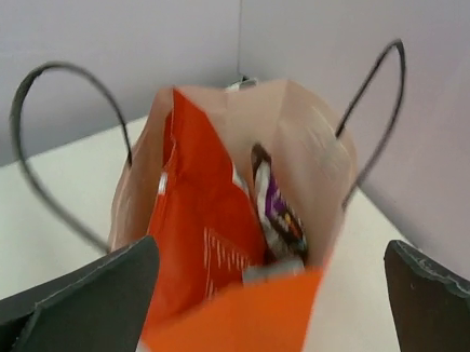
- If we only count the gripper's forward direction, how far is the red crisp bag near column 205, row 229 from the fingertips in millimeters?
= 93
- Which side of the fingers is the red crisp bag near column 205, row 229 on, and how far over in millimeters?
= left: 53
